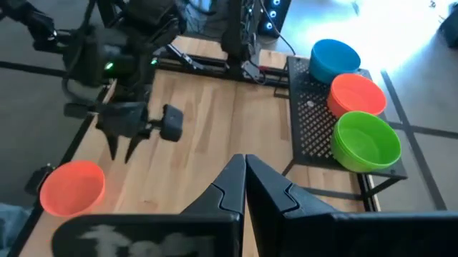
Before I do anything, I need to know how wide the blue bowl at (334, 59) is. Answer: 4.4 in
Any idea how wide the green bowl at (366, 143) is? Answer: 4.9 in
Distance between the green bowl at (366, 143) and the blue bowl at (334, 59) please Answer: 9.5 in
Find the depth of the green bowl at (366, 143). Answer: 18.7 in
